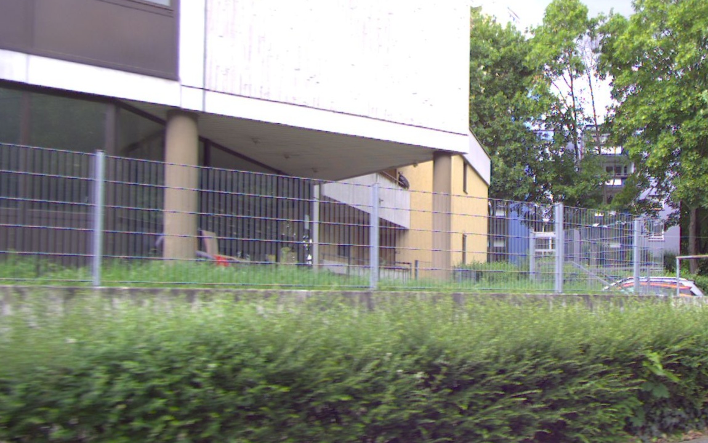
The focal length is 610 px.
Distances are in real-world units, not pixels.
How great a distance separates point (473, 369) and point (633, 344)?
5.21ft

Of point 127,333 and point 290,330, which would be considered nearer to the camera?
point 127,333

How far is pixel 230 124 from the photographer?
31.6 ft

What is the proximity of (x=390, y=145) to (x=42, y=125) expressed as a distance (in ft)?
17.5

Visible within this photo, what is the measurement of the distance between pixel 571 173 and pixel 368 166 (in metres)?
27.4

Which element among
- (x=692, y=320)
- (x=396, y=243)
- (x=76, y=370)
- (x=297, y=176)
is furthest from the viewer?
(x=396, y=243)

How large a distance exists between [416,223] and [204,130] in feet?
39.8

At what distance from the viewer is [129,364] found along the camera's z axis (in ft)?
11.1

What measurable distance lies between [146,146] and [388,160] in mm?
4166

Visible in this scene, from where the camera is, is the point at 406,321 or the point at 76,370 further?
the point at 406,321

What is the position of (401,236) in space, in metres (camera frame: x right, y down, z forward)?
(1.68, 0.49, 21.46)

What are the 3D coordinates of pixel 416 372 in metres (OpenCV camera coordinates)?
(0.42, 0.98, 4.04)

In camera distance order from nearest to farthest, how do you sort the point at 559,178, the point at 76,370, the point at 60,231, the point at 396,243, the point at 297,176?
the point at 76,370 < the point at 60,231 < the point at 297,176 < the point at 396,243 < the point at 559,178

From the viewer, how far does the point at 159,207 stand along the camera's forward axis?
29.1 ft

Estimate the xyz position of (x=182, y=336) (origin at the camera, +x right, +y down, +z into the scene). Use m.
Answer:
(-0.96, 0.63, 3.61)

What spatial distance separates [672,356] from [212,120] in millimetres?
7087

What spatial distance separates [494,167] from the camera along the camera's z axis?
3281 centimetres

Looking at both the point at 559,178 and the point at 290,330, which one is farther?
the point at 559,178

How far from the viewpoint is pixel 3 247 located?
8.06 meters

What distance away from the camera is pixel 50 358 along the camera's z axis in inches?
124

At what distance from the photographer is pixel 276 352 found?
3807 millimetres

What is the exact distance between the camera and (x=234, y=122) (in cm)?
956

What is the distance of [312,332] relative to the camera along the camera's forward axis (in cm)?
393
